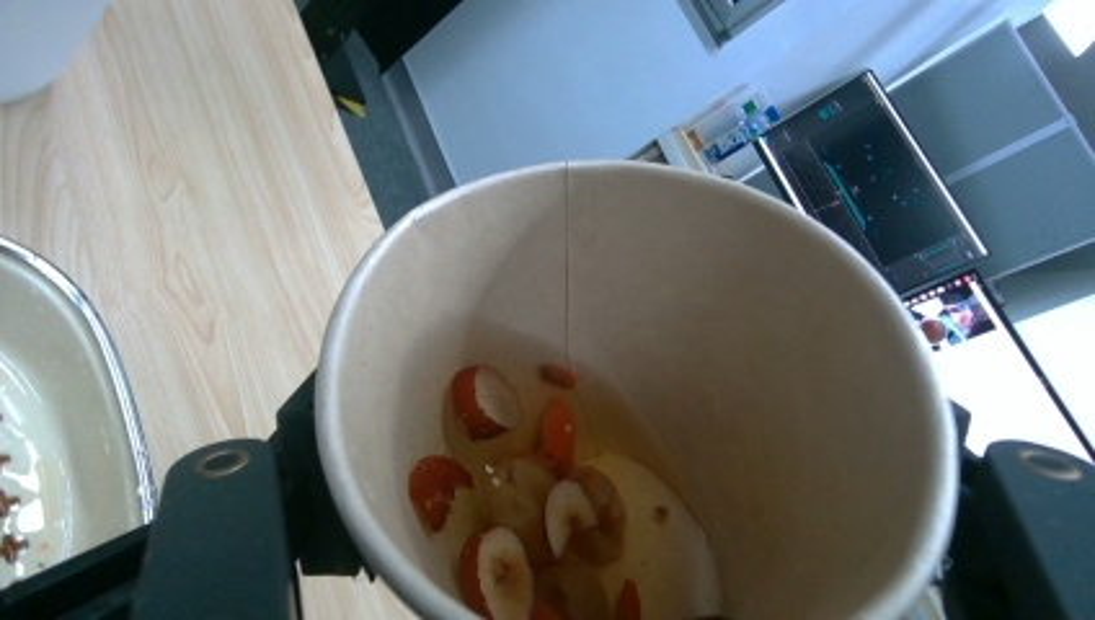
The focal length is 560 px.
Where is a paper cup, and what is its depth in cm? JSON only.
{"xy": [634, 272], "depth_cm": 11.5}
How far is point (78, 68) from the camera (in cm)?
34.5
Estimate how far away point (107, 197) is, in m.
0.322
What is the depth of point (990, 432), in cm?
139.7
